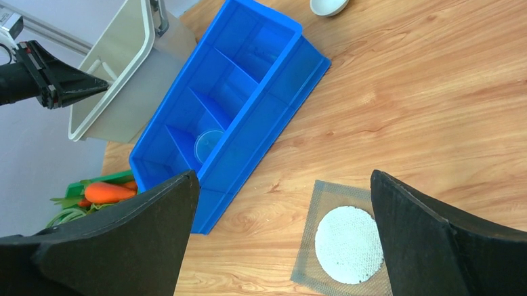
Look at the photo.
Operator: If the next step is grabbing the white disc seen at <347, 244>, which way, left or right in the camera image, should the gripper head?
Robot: Right
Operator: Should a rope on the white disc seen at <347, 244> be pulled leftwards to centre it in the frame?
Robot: Yes
